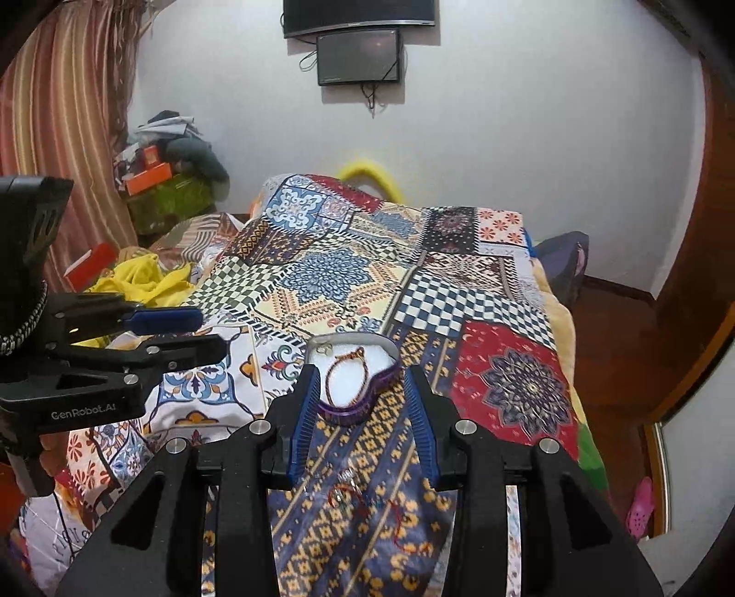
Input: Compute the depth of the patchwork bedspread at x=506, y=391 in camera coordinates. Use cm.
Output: Depth: 25.2 cm.
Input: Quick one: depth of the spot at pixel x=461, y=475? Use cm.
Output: Maybe 5.8 cm.
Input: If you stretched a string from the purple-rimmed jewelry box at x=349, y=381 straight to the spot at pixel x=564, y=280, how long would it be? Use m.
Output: ~1.263 m
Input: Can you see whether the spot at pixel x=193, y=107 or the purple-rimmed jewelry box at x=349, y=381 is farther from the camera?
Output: The spot at pixel x=193, y=107 is further.
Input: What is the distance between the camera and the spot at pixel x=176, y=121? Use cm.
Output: Roughly 116.7 cm.
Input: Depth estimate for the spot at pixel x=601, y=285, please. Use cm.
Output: 129.6 cm, roughly.
